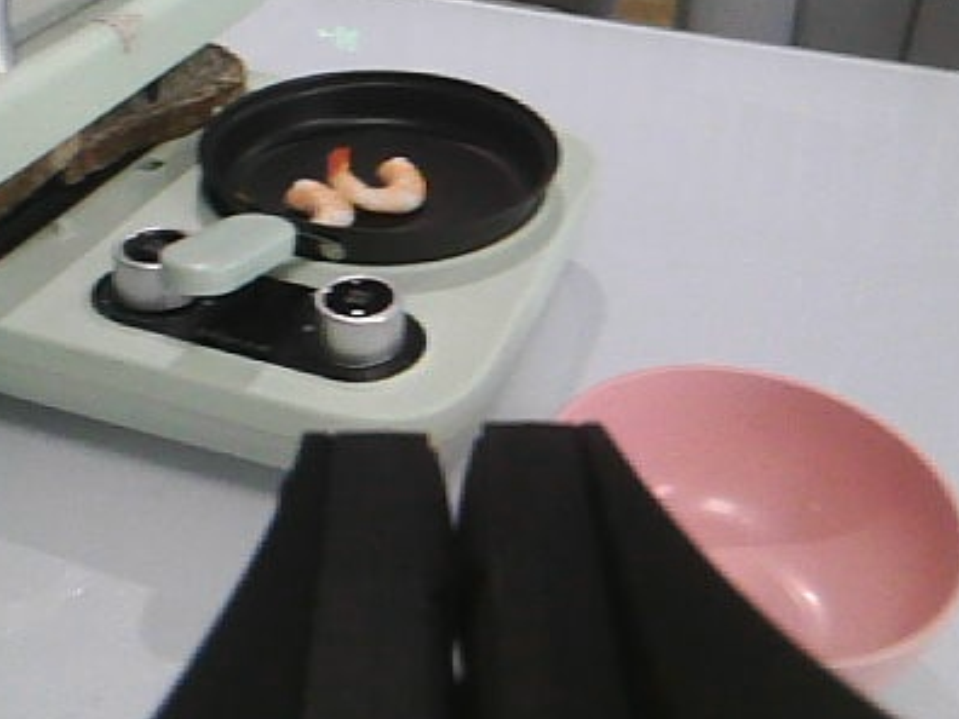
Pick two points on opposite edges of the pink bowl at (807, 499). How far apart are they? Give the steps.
Physical size ≈ 12.3 cm
Edges: (669, 368), (938, 626)
Apparent size = √((938 − 669)² + (626 − 368)²) = 373 px
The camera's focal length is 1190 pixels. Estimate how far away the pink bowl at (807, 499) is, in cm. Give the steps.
Depth = focal length × physical size / apparent size = 1190 × 12.3 / 373 = 39.2 cm
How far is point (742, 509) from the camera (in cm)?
42.1
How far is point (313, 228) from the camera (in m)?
0.476
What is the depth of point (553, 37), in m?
0.893
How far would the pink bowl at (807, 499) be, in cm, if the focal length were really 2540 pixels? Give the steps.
Depth = focal length × physical size / apparent size = 2540 × 12.3 / 373 = 83.8 cm
